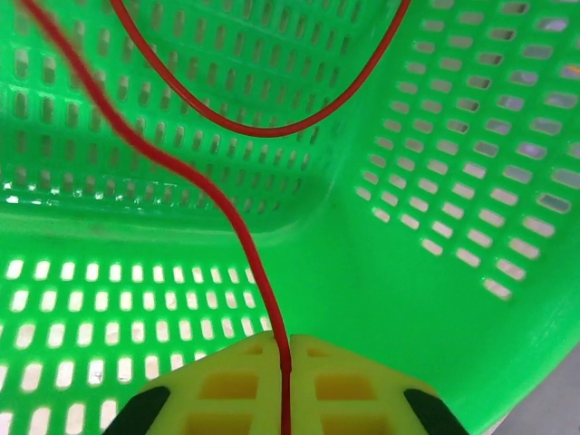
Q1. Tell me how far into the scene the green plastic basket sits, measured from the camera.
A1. 5.0 inches

